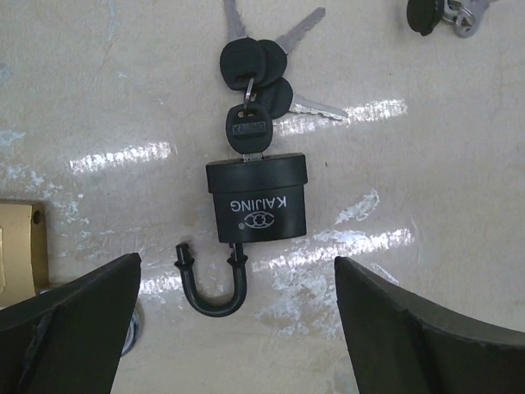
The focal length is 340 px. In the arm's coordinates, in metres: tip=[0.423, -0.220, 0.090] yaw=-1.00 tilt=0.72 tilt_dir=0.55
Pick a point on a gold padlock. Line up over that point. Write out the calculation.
Gold padlock: at (10, 250)
Spot straight below the gripper: (237, 241)
Offset right in the picture ≈ -0.136 m
Offset up in the picture ≈ -0.008 m
Picture right, in the arm's axes = (cos(yaw), sin(yaw)) = (cos(-1.00), sin(-1.00)) = (0.540, -0.841)
Picture up, in the arm's axes = (-sin(yaw), cos(yaw)) = (0.841, 0.540)
Move = offset right × picture right + offset up × picture up = -0.136 × (0.540, -0.841) + (-0.008) × (0.841, 0.540) = (-0.080, 0.110) m
New position = tip + move = (0.423, -0.220) + (-0.080, 0.110) = (0.343, -0.110) m
Length of the move = √((-0.080)² + 0.110²) = 0.136 m
Lined up already (within 0.02 m)? 0.136 ≥ 0.02, so no
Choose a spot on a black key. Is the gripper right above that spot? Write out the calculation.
Black key: at (250, 131)
Spot straight below the gripper: (237, 241)
Offset right in the picture ≈ 0.007 m
Offset up in the picture ≈ 0.063 m
Picture right, in the arm's axes = (cos(yaw), sin(yaw)) = (cos(-1.00), sin(-1.00)) = (0.540, -0.841)
Picture up, in the arm's axes = (-sin(yaw), cos(yaw)) = (0.841, 0.540)
Move = offset right × picture right + offset up × picture up = 0.007 × (0.540, -0.841) + 0.063 × (0.841, 0.540) = (0.057, 0.028) m
New position = tip + move = (0.423, -0.220) + (0.057, 0.028) = (0.480, -0.192) m
Length of the move = √(0.057² + 0.028²) = 0.064 m
Lined up (within 0.02 m)? 0.064 ≥ 0.02, so no
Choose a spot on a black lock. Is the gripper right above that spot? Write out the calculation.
Black lock: at (258, 194)
Spot straight below the gripper: (237, 241)
Offset right in the picture ≈ 0.012 m
Offset up in the picture ≈ 0.028 m
Picture right, in the arm's axes = (cos(yaw), sin(yaw)) = (cos(-1.00), sin(-1.00)) = (0.540, -0.841)
Picture up, in the arm's axes = (-sin(yaw), cos(yaw)) = (0.841, 0.540)
Move = offset right × picture right + offset up × picture up = 0.012 × (0.540, -0.841) + 0.028 × (0.841, 0.540) = (0.030, 0.005) m
New position = tip + move = (0.423, -0.220) + (0.030, 0.005) = (0.453, -0.215) m
Length of the move = √(0.030² + 0.005²) = 0.030 m
Lined up (within 0.02 m)? 0.030 ≥ 0.02, so no
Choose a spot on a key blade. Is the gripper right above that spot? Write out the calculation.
Key blade: at (288, 40)
Spot straight below the gripper: (237, 241)
Offset right in the picture ≈ 0.030 m
Offset up in the picture ≈ 0.119 m
Picture right, in the arm's axes = (cos(yaw), sin(yaw)) = (cos(-1.00), sin(-1.00)) = (0.540, -0.841)
Picture up, in the arm's axes = (-sin(yaw), cos(yaw)) = (0.841, 0.540)
Move = offset right × picture right + offset up × picture up = 0.030 × (0.540, -0.841) + 0.119 × (0.841, 0.540) = (0.116, 0.039) m
New position = tip + move = (0.423, -0.220) + (0.116, 0.039) = (0.539, -0.181) m
Length of the move = √(0.116² + 0.039²) = 0.122 m
Lined up (within 0.02 m)? 0.122 ≥ 0.02, so no
